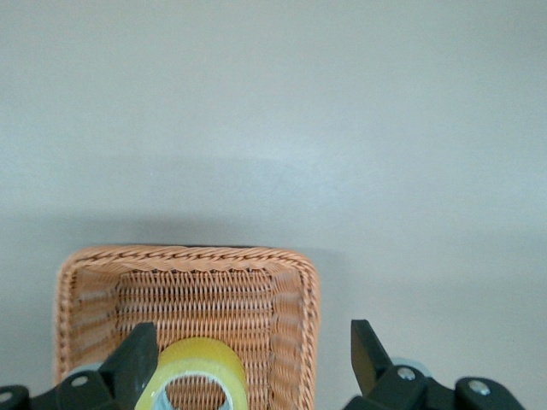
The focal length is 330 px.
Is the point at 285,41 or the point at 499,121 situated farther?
the point at 499,121

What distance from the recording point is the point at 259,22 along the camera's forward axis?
0.368m

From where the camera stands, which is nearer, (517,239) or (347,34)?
(347,34)

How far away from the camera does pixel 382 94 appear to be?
38.7cm

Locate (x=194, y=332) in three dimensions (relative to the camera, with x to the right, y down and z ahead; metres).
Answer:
(-0.090, 0.140, 0.365)

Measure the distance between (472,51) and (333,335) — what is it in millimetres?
382

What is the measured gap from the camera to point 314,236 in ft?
1.254

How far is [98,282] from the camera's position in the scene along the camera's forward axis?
33.1cm

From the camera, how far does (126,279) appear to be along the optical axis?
0.353m

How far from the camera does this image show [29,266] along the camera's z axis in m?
0.345

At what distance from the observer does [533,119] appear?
41.1 centimetres

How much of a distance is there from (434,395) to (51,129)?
0.400 m

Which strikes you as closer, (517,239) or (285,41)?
(285,41)

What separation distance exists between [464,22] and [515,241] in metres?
0.278

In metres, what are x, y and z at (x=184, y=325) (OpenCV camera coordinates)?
(-0.101, 0.131, 0.363)

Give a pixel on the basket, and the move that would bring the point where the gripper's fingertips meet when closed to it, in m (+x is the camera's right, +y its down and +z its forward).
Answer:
(187, 254), offset (-0.071, -0.014, 0.145)

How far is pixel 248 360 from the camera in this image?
373mm

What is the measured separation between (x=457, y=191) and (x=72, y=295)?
1.427 feet
